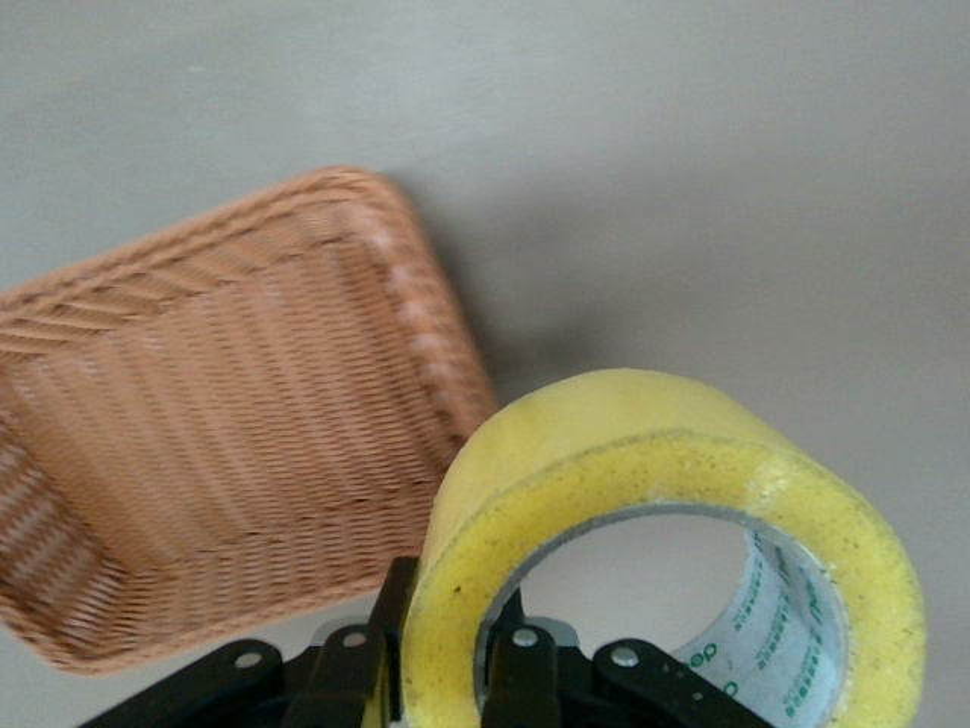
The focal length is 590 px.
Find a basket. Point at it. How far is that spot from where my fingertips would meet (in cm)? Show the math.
Where the fingertips would meet: at (452, 592), depth ≈ 16.4 cm
Basket: at (244, 395), depth ≈ 38.5 cm
Ahead = object depth − fingertip depth = 38.5 − 16.4 = 22.1 cm
Right of the fingertips ≈ -15.1 cm
Down from the fingertips ≈ -4.6 cm
Total distance = √(ahead² + right² + down²) = √(22.1² + (-15.1)² + (-4.6)²) = 27.2 cm
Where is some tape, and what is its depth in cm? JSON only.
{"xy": [816, 643], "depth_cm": 14.1}
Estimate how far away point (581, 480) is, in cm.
11.6
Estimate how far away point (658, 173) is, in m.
0.35
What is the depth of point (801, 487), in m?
0.12
